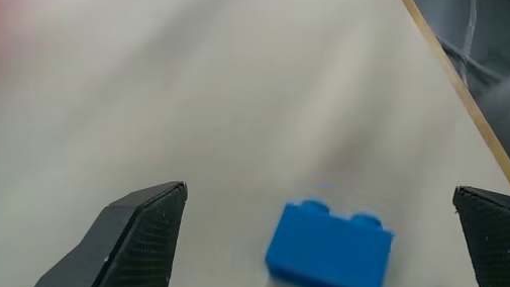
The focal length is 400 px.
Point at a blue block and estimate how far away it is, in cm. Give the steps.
Pixel: (330, 253)
Edge pixels: (275, 231), (385, 267)
Span in pixels = sqrt((385 - 275)^2 + (267 - 231)^2) = 116 px
Physical span ≈ 3.3 cm
Depth = focal length * physical span / span in pixels = 400 * 3.3 / 116 = 11.4 cm
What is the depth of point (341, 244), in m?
0.11
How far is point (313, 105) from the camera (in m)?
0.16
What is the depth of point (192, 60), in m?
0.18
